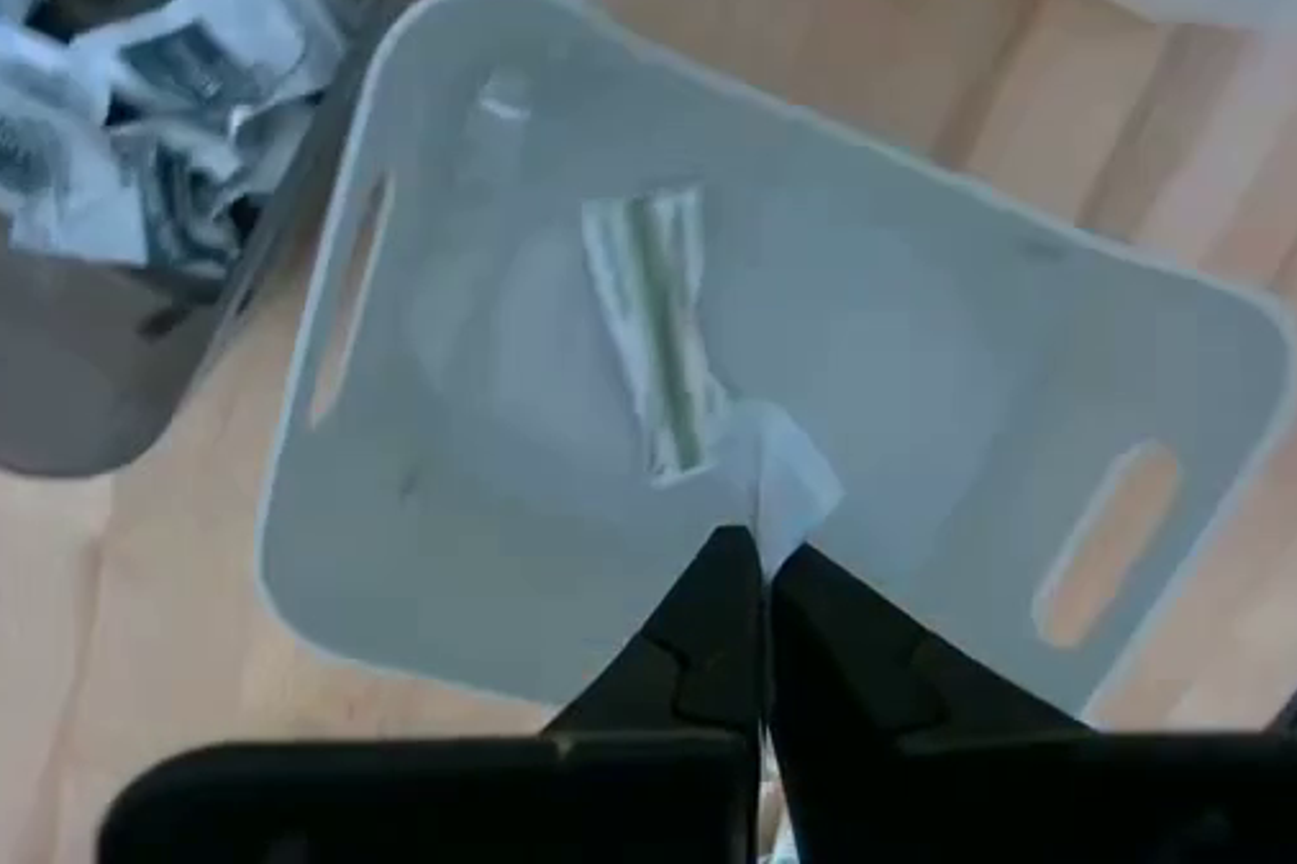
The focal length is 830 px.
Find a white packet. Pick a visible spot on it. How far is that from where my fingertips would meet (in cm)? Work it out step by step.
Where the fingertips would meet: at (748, 556), depth: about 11.0 cm
White packet: at (234, 52), depth: about 18.2 cm
Ahead = object depth - fingertip depth = 18.2 - 11.0 = 7.2 cm
Right of the fingertips: about -10.7 cm
Down from the fingertips: about -9.8 cm
Total distance = sqrt(ahead^2 + right^2 + down^2) = sqrt(7.2^2 + (-10.7)^2 + (-9.8)^2) = 16.2 cm
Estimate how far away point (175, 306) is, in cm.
20.7
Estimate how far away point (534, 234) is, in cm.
21.9
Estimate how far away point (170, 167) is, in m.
0.194
